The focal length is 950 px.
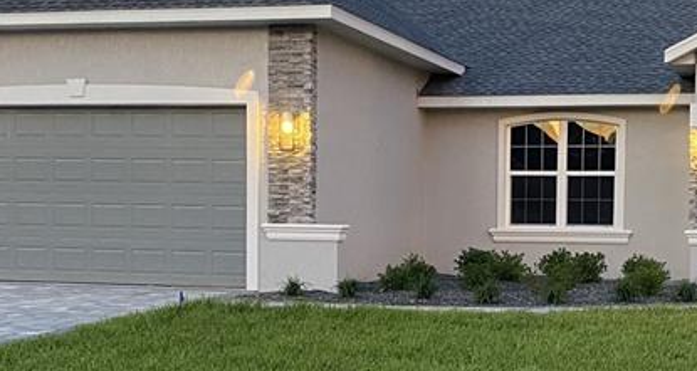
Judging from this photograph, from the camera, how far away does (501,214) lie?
14056mm

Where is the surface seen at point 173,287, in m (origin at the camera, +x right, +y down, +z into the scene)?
(-2.07, 1.21, 11.98)

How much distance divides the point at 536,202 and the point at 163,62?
226 inches

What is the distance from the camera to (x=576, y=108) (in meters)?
13.3

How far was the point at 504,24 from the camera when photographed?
16.3 meters

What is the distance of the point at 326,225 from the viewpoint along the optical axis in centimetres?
1133

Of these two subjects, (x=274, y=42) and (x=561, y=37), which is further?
(x=561, y=37)

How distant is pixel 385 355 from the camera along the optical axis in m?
7.40

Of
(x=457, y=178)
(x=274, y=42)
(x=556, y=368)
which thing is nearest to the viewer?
(x=556, y=368)

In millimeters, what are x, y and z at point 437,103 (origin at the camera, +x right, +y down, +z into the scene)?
(1342, -1233, 14061)

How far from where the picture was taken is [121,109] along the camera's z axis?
40.0ft

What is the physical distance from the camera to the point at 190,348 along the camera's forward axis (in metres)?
7.78

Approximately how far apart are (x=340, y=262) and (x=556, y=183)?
405 centimetres

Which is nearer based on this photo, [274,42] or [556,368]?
[556,368]

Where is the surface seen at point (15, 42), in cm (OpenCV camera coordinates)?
(-410, -181, 1231)

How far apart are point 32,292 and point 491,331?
233 inches

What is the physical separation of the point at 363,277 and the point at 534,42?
5371 mm

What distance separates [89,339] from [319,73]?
4433 millimetres

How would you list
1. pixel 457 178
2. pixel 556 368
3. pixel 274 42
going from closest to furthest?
pixel 556 368 < pixel 274 42 < pixel 457 178

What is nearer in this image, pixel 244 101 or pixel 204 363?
pixel 204 363

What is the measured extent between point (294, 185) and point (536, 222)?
4.37 meters

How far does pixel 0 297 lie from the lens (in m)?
11.3

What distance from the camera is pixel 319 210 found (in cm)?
1153
